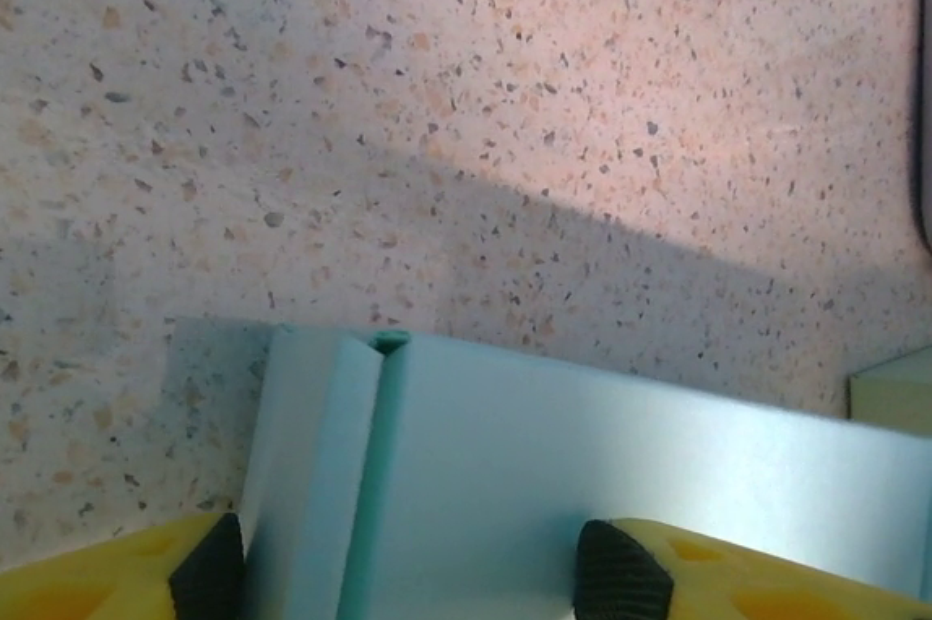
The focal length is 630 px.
Going 0.27 meters along the direction the fingers point: short of the pale green box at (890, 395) still? Answer yes or no.
No.

side-to-side offset of the pale green box from fingertips
[m] Round it.
Centering the tool tip on the pale green box calls for a sideways translation of 0.16 meters right.

